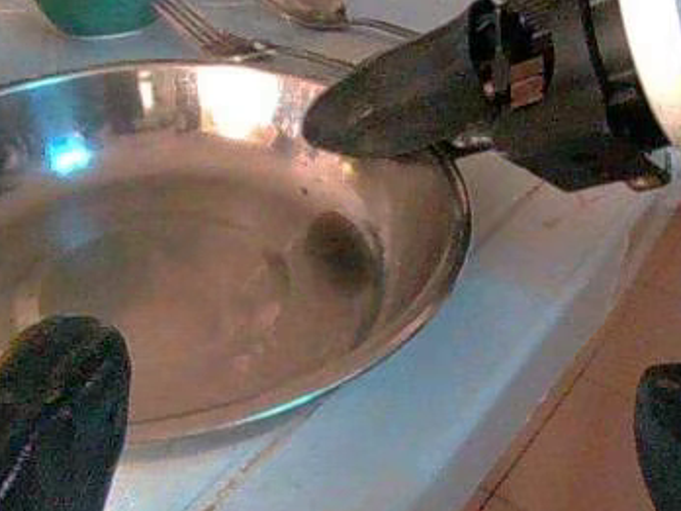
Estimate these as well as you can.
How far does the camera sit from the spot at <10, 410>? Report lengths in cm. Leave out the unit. 7.3
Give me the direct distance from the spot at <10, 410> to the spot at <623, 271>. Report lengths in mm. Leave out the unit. 207
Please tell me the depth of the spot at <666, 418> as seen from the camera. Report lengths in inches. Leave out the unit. 3.7
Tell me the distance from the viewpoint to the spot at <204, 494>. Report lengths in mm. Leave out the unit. 165
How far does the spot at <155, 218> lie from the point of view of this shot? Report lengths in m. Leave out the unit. 0.252
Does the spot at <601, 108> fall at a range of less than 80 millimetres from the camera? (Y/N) N
